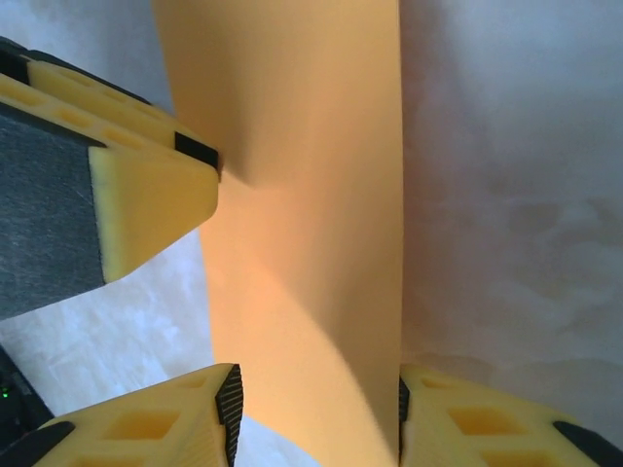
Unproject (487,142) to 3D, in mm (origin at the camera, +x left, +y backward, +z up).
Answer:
(-38, -83, 21)

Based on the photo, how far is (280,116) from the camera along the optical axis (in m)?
0.113

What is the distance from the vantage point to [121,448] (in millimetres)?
59

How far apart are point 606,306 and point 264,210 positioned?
0.092 meters

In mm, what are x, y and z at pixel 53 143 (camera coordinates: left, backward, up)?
(54, -79, 20)

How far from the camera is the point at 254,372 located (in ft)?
0.483

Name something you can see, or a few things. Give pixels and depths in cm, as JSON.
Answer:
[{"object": "paper", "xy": [303, 195], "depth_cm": 11.3}]

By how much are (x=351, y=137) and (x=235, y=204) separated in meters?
0.054

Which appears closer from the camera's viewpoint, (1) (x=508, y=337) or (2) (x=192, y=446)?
(2) (x=192, y=446)

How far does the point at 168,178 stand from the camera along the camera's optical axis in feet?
0.323

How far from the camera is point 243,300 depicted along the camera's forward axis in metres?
0.143

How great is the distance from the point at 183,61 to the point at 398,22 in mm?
85

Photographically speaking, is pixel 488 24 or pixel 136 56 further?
pixel 136 56

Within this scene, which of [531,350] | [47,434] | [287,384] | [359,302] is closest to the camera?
[47,434]

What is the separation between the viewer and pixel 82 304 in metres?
0.253

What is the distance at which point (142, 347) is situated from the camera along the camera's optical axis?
21.0 centimetres

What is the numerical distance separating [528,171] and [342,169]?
4.4 cm

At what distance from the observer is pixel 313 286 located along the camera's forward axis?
118 mm
